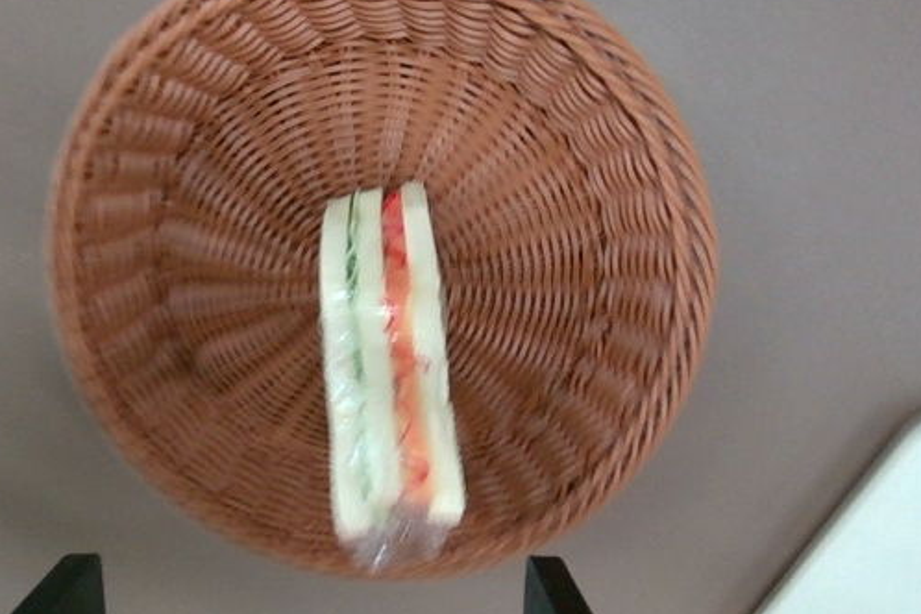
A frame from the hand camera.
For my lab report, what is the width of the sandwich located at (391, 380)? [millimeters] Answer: 50mm
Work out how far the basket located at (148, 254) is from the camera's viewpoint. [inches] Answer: 13.9in
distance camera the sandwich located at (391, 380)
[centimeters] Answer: 28.2cm
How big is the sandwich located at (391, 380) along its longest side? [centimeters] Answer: 15.6cm
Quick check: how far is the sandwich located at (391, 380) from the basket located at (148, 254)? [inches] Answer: 5.9in
